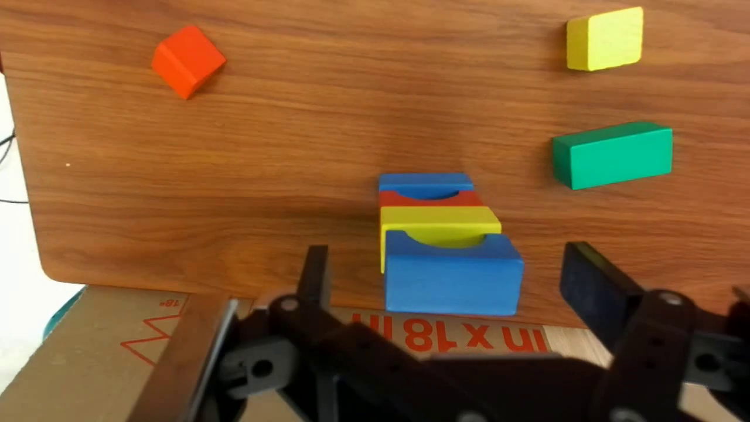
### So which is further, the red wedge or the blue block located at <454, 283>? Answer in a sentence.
The red wedge, it's more distant.

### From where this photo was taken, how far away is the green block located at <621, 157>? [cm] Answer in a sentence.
The depth is 26.2cm.

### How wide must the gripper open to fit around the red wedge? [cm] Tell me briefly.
roughly 3.8cm

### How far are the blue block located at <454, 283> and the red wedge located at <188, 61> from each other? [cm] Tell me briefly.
approx 20.3cm

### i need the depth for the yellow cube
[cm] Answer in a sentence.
I'd say 23.7cm.

